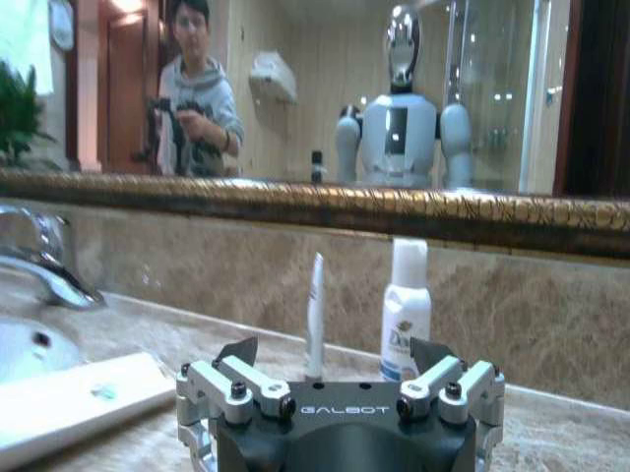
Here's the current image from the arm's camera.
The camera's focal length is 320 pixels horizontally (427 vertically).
| range the surface at (149, 54) to the surface at (95, 189) | 196 cm |
| range the surface at (189, 33) to the surface at (67, 373) | 167 cm |
| range the surface at (351, 351) to the surface at (45, 294) | 53 cm |
| the surface at (149, 54) distance from viewpoint | 220 cm |
| depth at the surface at (95, 189) | 62 cm |
| more remote of the surface at (114, 73) and the surface at (67, 373) | the surface at (114, 73) |
| farther target (the surface at (45, 294), the surface at (351, 351)) | the surface at (45, 294) |
| the surface at (189, 33) distance to camera | 162 cm |
